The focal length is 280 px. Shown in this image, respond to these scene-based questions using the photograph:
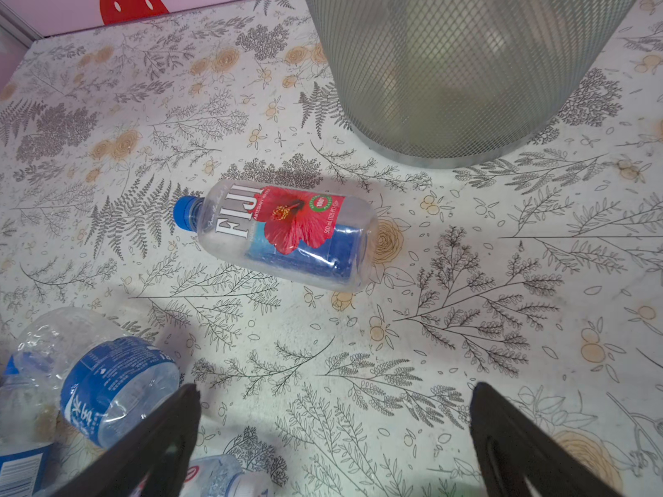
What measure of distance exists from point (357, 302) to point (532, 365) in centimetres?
12.5

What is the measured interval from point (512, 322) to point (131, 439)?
21.9cm

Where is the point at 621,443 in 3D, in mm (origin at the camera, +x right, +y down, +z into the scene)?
(171, 107, 164)

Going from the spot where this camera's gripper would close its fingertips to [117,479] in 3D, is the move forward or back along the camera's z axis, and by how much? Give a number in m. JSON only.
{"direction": "back", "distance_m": 0.033}

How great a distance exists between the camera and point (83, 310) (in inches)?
10.13

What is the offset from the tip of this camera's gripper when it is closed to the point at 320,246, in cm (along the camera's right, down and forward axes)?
(-0.9, -5.1, 8.7)

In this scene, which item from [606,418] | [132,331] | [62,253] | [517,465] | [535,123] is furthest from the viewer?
[62,253]

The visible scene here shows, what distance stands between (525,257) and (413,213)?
0.089 meters

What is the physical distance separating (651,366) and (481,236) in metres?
0.121

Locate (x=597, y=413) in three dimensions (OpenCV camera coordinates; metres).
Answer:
(0.164, 0.095, 0.170)

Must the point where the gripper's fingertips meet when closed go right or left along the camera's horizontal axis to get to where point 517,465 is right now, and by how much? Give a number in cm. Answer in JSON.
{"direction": "right", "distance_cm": 4.7}

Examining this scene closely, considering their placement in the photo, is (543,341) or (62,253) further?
(62,253)

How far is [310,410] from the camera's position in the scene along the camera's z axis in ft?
0.700

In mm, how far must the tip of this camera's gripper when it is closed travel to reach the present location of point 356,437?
130

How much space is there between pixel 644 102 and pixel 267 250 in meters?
0.320

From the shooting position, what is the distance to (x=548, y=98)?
19.3cm

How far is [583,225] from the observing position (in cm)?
20.4

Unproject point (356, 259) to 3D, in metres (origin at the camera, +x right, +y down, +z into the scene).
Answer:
(0.017, 0.006, 0.187)

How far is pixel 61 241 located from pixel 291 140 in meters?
0.311

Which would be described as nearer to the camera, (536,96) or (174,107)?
(536,96)

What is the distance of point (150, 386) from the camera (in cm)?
20.8

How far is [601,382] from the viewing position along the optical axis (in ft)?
0.572

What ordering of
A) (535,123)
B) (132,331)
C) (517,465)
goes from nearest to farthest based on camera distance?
(517,465) → (535,123) → (132,331)

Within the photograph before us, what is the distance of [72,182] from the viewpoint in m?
0.380

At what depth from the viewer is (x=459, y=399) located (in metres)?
0.191

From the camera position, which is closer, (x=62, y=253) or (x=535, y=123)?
(x=535, y=123)

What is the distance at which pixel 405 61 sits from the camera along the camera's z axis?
165mm
